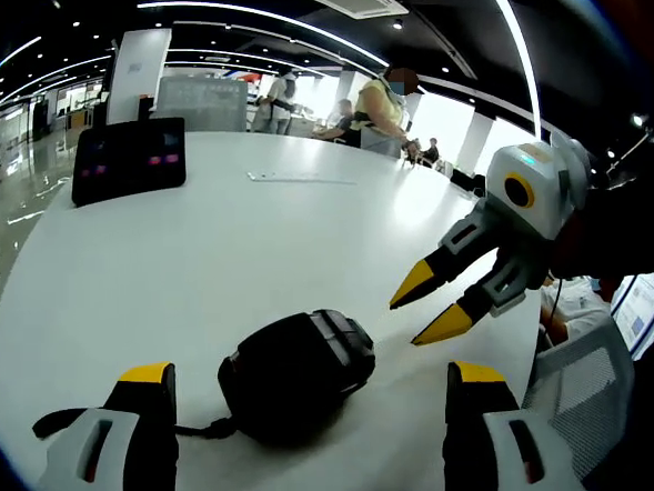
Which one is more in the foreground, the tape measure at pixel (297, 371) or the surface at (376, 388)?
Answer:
tape measure at pixel (297, 371)
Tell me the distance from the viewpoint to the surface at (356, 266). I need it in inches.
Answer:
12.4
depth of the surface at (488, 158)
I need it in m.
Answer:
3.807
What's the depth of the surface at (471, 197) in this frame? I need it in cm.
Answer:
138.3
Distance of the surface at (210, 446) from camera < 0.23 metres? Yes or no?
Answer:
Yes
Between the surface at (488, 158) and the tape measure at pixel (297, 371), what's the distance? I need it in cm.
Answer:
534.8
